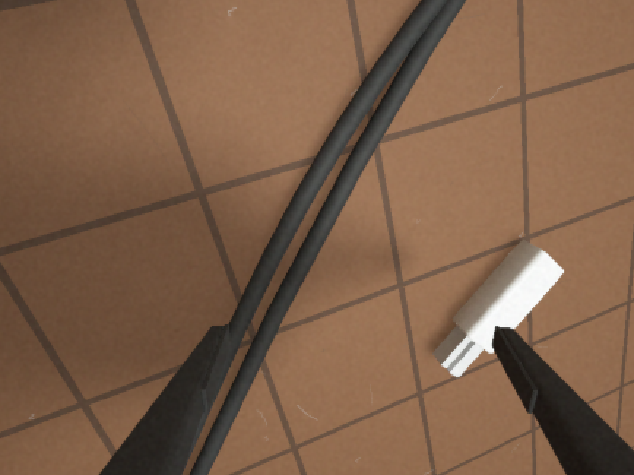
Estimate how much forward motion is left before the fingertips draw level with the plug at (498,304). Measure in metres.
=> Approx. 0.034 m.
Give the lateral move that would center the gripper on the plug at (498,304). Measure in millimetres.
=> Should be 53 mm to the right.
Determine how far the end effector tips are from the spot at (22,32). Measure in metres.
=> 0.110 m.
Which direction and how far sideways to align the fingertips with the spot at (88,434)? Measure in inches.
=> That's 3.4 in to the left.
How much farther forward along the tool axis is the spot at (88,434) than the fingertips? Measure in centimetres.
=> Close to 0.6 cm.
